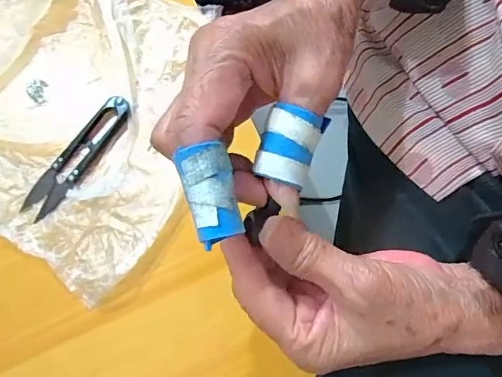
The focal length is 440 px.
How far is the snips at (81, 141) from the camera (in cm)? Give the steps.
Opposite edges: (120, 96), (23, 211)
Real size ~ 10.6 cm
Size in pixels = sqrt((120 - 23)**2 + (211 - 96)**2) = 150 px
Depth = focal length * real size / size in pixels = 440 * 10.6 / 150 = 31.1 cm
